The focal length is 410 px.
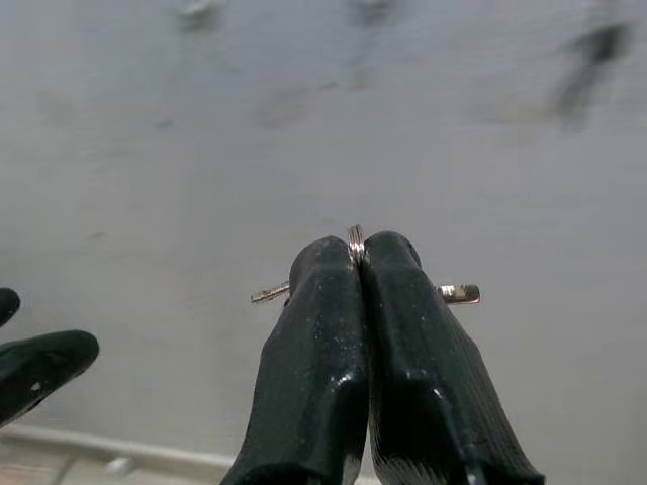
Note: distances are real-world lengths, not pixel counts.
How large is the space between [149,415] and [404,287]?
975mm

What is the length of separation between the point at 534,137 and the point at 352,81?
8.94 inches

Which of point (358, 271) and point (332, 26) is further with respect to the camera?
point (332, 26)

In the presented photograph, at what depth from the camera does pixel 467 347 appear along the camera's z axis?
6.3 centimetres

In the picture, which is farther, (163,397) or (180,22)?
(163,397)

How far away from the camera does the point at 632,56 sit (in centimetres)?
41.8

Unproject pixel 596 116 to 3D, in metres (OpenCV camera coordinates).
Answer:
(0.306, -0.134, 0.451)

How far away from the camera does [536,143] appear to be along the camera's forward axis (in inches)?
18.93

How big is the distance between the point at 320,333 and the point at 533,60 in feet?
1.625

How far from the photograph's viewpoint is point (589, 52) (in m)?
0.426

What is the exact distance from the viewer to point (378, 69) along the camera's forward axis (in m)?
0.489

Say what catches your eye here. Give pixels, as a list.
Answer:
- keys (355, 239)

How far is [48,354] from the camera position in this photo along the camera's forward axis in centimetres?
17.5

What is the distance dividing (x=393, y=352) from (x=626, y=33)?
1.674 ft

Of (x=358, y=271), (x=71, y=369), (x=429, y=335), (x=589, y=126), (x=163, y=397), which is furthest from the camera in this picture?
(x=163, y=397)

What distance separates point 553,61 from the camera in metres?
0.439

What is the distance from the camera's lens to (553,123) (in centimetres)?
46.7

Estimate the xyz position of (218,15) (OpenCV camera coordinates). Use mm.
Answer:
(-127, -271, 498)
